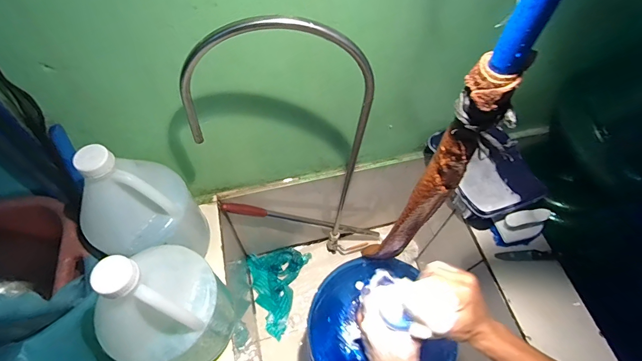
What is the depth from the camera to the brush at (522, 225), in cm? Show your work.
Edge pixels: (490, 229), (553, 214)
Physical size across the view ≈ 12.6 cm
Apparent size = √((553 - 490)² + (229 - 214)²) = 65 px
Focal length ≈ 350 px
Depth = focal length · physical size / apparent size = 350 · 12.6 / 65 = 67.8 cm
